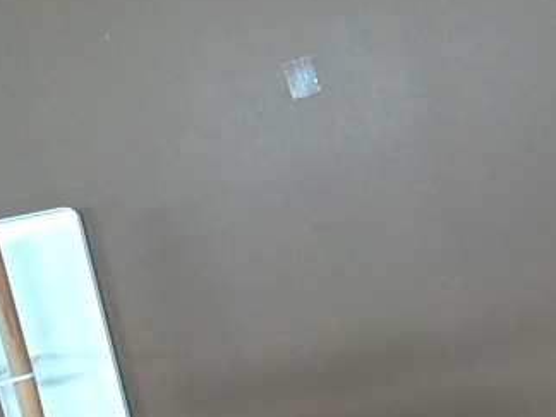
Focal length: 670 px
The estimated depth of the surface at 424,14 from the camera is 21.5 inches.
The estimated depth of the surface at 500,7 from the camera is 21.3 inches.
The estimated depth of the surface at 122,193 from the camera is 22.7 inches.
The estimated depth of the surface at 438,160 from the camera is 21.5 inches.
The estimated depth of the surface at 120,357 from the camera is 22.9 inches.
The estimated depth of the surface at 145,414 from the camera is 22.8 inches.
